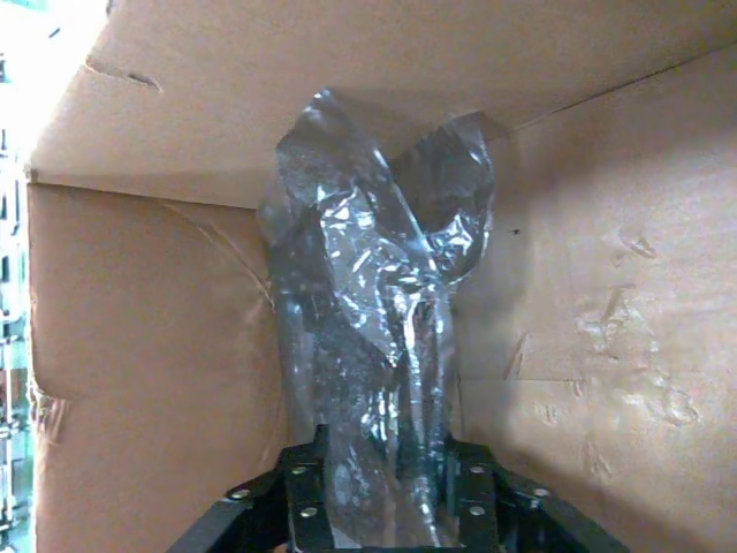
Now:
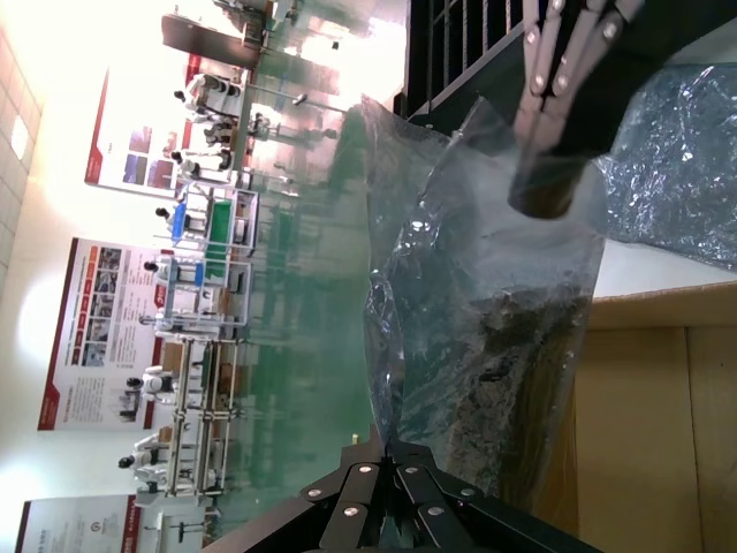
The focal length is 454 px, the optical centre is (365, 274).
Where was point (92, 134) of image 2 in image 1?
out of view
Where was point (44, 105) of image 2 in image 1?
out of view
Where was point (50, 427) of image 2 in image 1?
out of view
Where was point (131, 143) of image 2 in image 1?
out of view
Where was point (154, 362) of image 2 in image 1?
out of view
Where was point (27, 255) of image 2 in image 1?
out of view
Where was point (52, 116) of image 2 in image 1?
out of view
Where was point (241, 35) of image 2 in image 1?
out of view
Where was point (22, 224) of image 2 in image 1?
out of view
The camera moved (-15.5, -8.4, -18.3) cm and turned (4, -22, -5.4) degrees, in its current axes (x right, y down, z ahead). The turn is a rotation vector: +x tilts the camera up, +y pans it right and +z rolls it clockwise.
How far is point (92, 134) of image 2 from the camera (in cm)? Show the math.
In image 1: out of view, so can't triangulate
Depth ≈ 646.6 cm
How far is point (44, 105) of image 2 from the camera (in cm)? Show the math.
In image 1: out of view, so can't triangulate
Depth ≈ 626.2 cm
